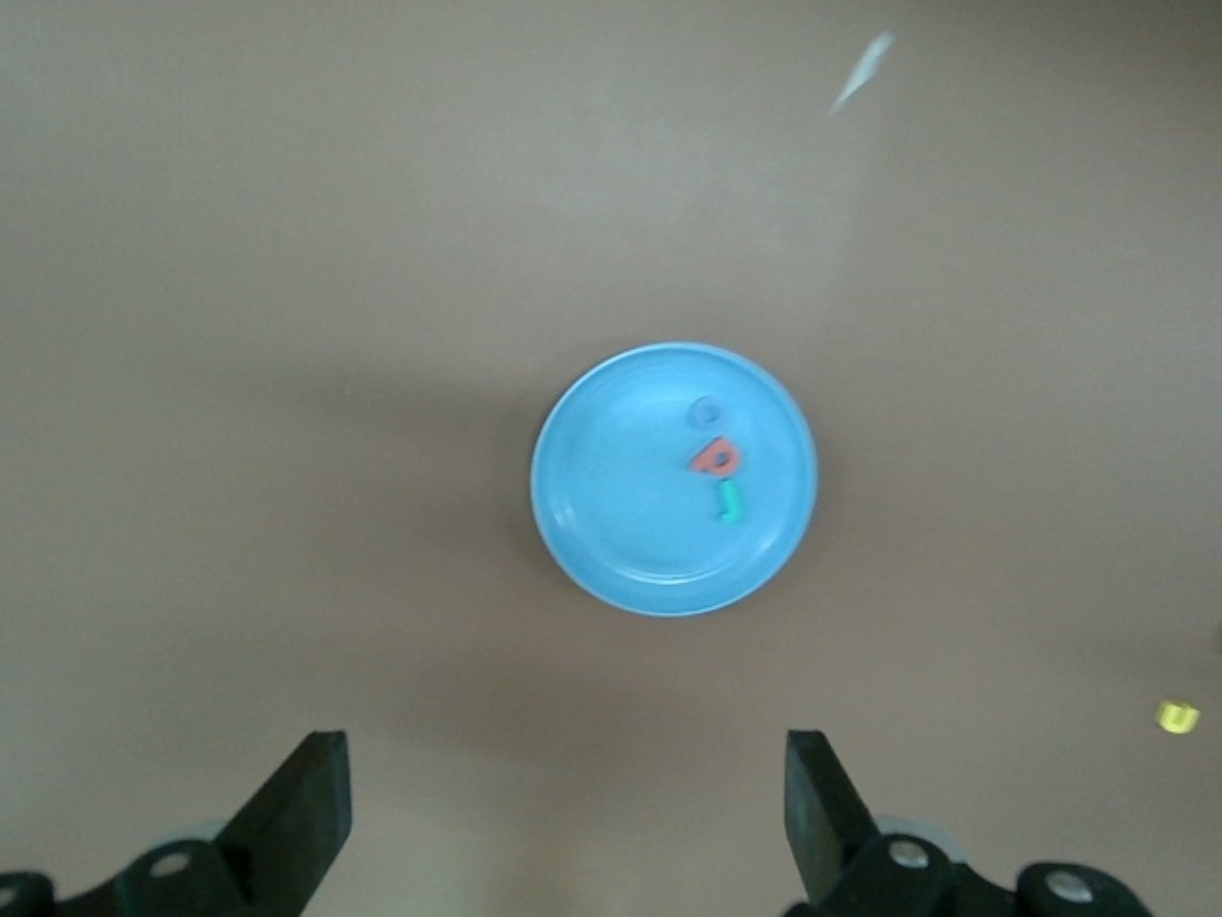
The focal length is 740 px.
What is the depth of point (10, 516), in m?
0.535
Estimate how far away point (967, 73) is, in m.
0.481
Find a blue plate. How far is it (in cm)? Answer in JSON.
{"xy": [676, 467], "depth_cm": 53.3}
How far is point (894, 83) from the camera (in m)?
0.481
